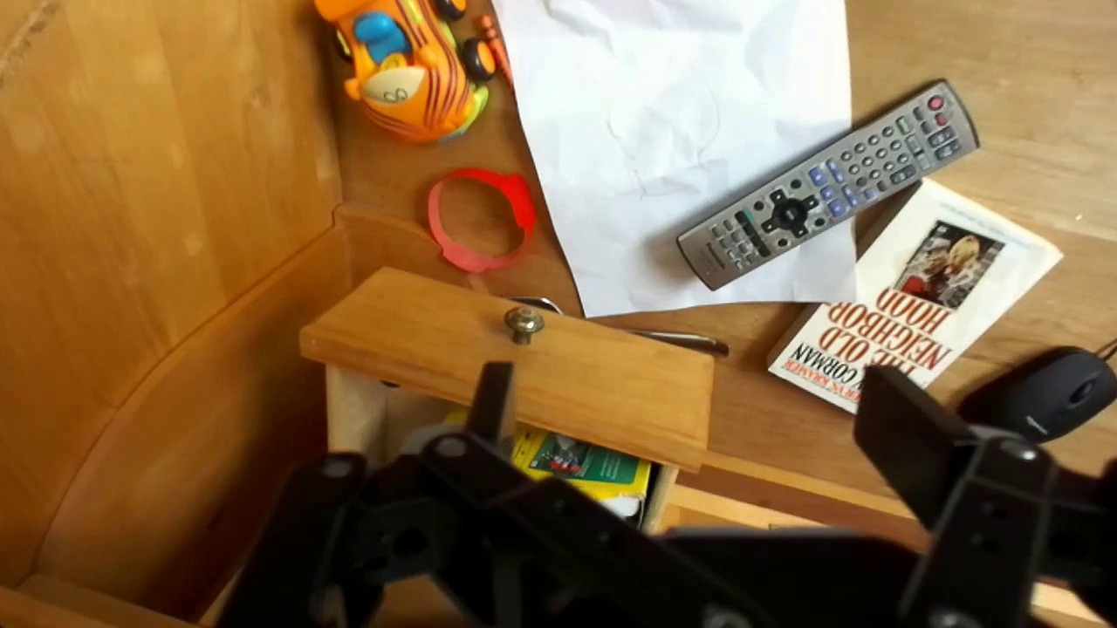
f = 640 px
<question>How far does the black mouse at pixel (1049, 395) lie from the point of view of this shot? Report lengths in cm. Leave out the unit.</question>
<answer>45.8</answer>
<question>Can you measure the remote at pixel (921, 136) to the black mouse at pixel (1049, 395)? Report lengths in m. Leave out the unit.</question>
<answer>0.218</answer>
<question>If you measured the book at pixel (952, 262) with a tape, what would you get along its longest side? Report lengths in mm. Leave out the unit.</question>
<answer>177</answer>
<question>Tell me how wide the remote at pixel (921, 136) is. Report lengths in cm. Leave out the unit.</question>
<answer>4.9</answer>
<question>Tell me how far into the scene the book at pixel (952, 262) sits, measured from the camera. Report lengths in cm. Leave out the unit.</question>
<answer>43.1</answer>
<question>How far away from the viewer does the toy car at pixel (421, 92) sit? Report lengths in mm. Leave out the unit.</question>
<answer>417</answer>
